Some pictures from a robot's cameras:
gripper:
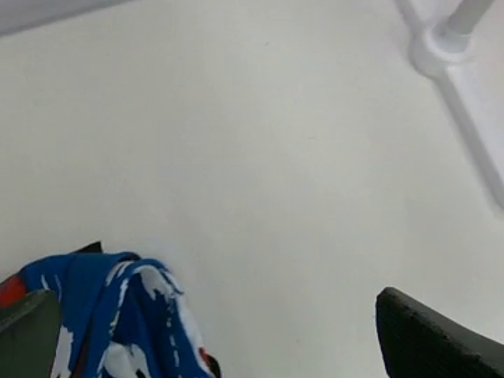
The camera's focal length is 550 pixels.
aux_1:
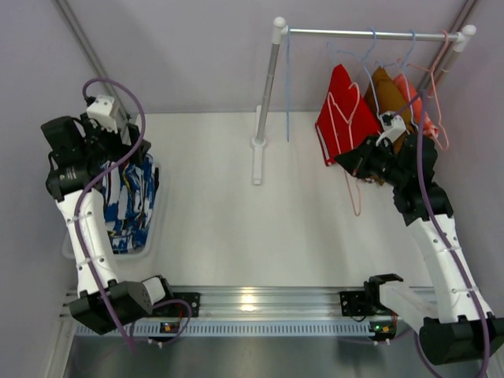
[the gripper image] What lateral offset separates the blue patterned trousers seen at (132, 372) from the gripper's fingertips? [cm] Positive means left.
4.5
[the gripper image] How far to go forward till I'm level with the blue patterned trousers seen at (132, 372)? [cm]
5.8
